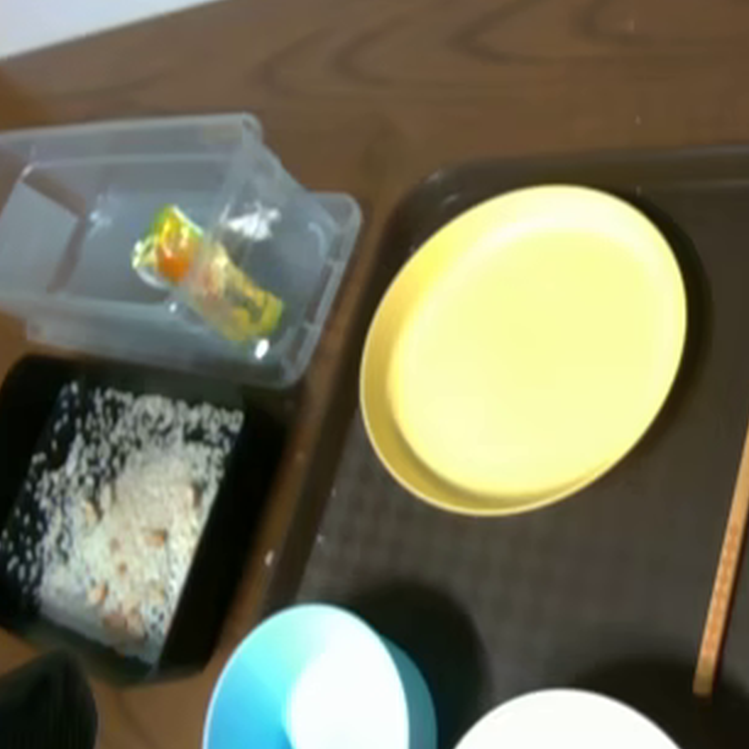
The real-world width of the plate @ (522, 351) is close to 18.5 centimeters.
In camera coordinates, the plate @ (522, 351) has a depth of 42.6 centimeters.
